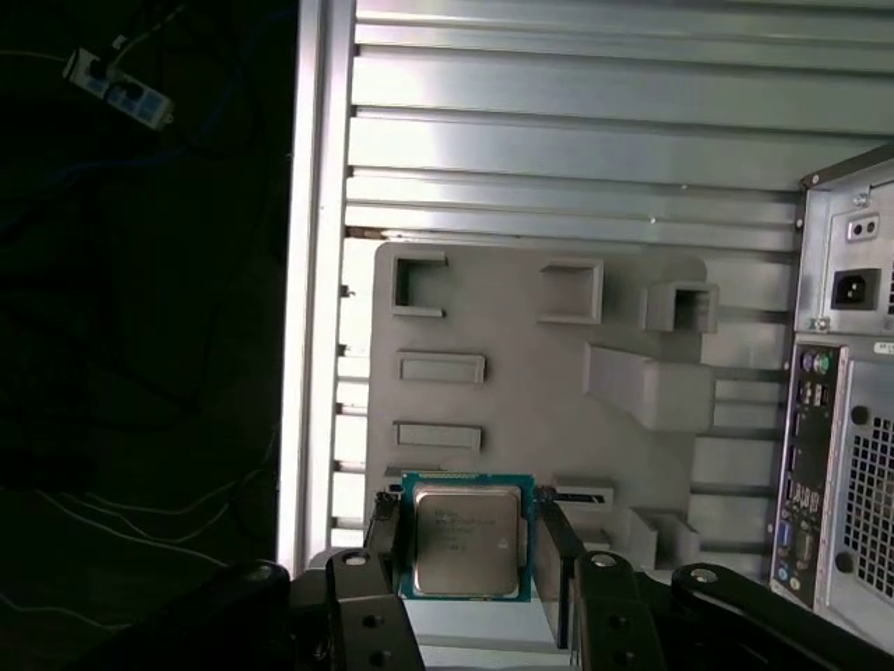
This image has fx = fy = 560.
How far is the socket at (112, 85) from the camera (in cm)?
120.9
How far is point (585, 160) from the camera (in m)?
0.364
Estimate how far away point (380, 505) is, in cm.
14.8
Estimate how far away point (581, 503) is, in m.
0.345
